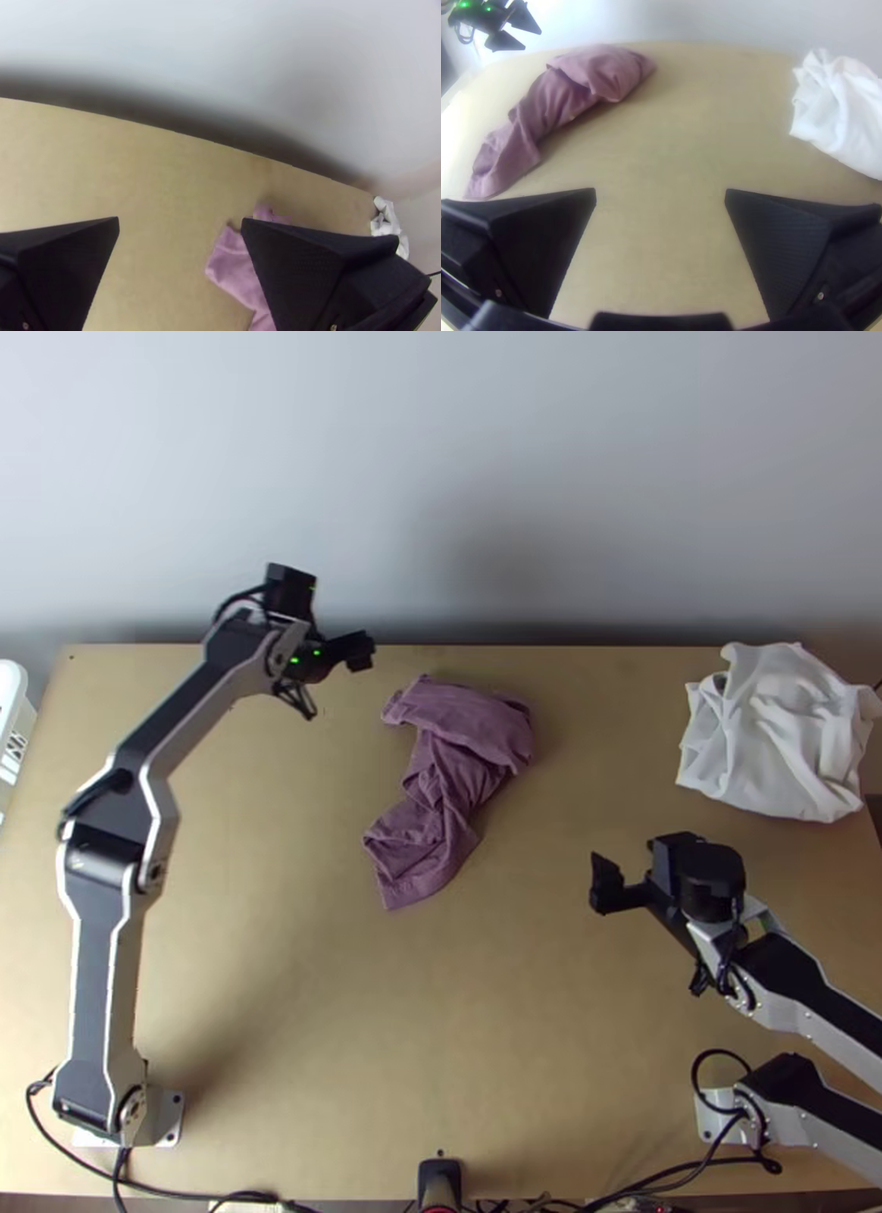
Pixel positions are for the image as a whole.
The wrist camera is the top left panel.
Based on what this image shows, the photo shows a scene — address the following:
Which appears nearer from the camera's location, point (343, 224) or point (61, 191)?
point (61, 191)

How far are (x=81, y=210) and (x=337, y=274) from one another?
0.600 feet

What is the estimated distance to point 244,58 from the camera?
0.859 feet

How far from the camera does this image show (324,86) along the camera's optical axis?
11.92 inches

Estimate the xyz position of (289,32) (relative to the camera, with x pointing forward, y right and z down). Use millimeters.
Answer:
(221, 95, -166)

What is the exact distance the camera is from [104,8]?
0.552ft

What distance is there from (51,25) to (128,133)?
0.639ft

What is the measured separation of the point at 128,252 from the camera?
0.158 m

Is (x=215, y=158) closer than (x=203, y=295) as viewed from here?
No

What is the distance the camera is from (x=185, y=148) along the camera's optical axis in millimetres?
226

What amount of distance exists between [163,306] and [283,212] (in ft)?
0.612

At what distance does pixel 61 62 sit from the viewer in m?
0.218

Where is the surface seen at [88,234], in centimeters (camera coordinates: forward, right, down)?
(6.6, -4.9, 2.7)

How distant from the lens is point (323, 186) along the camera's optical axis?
34.8cm

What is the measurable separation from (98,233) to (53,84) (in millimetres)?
323

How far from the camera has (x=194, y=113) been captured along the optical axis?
0.364m

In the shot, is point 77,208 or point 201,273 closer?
point 77,208

